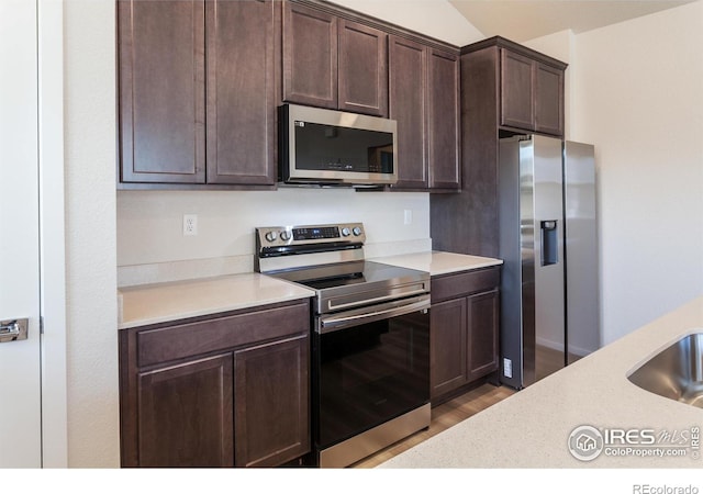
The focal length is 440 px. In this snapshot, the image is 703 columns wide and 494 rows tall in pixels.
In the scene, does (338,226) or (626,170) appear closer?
(338,226)

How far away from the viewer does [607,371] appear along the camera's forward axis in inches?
41.0

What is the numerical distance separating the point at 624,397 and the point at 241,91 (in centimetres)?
196

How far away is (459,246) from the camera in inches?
130

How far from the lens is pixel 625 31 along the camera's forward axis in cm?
331

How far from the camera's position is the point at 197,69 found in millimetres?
1995

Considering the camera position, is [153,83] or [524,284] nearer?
[153,83]

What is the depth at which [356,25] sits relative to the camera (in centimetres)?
257

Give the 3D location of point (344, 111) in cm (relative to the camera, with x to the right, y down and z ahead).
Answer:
(-4, -79, 253)

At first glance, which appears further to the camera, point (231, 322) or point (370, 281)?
point (370, 281)

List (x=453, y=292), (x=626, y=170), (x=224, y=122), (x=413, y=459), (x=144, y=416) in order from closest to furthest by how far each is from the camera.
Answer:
1. (x=413, y=459)
2. (x=144, y=416)
3. (x=224, y=122)
4. (x=453, y=292)
5. (x=626, y=170)

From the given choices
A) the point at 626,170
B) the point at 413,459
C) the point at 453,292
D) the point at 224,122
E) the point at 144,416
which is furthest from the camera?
the point at 626,170

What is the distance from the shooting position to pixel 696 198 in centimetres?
306

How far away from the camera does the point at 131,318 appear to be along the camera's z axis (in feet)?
5.25

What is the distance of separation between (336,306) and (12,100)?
1.41 meters

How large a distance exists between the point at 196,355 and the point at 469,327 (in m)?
1.80

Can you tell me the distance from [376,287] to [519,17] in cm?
267

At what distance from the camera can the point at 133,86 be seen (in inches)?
72.1

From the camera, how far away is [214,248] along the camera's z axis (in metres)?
2.39

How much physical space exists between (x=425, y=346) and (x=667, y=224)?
2144mm

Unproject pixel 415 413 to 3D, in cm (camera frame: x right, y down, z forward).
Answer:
(36, 94, 245)

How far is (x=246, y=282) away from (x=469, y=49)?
2.28 meters

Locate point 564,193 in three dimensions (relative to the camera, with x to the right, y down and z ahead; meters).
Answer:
(1.49, -0.37, 3.06)
